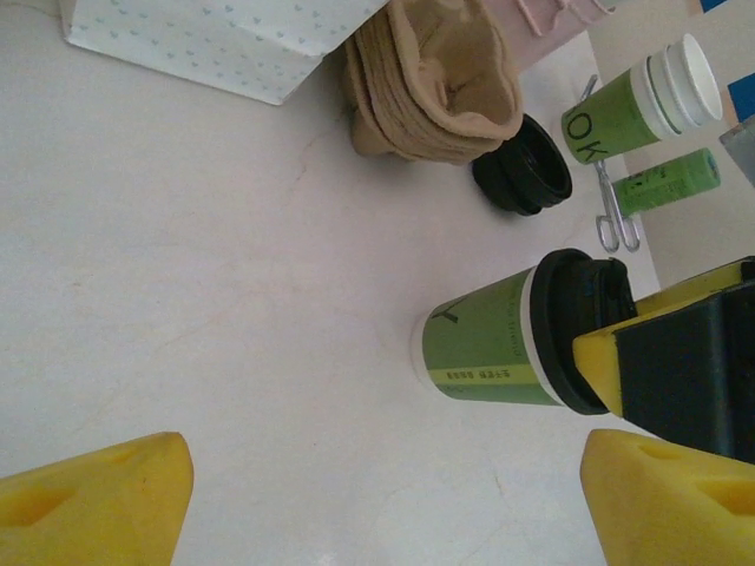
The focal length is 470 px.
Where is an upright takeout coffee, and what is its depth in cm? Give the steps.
Position in the image: (483, 348)
Edge pixels: (515, 402), (531, 269)
Span in the image = sqrt((531 - 515)^2 + (402 - 269)^2) = 134 px
True span ≈ 7.6 cm
Depth = focal length * true span / span in the image = 470 * 7.6 / 134 = 26.7 cm
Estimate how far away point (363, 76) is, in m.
0.275
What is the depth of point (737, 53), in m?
0.617
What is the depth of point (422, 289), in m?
0.332
